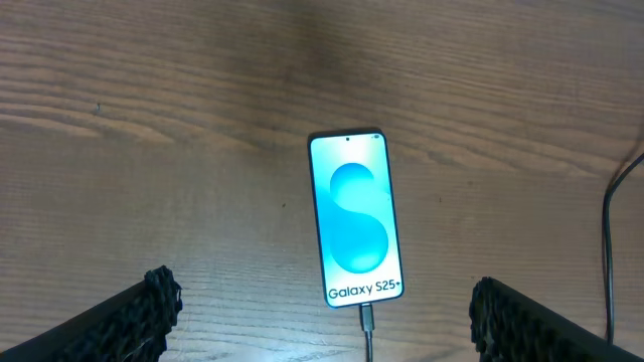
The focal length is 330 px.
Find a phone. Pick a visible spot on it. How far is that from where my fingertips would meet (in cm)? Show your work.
Where the fingertips would meet: pixel (321, 297), depth: about 9.5 cm
Phone: pixel (360, 262), depth: about 30.1 cm
Forward = object depth - fingertip depth = 30.1 - 9.5 = 20.6 cm
Right of the fingertips: about 3.4 cm
Down from the fingertips: about 4.1 cm
Total distance = sqrt(forward^2 + right^2 + down^2) = sqrt(20.6^2 + 3.4^2 + 4.1^2) = 21.3 cm
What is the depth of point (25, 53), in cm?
27.5
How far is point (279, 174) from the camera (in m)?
0.303
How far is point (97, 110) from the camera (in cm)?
28.1
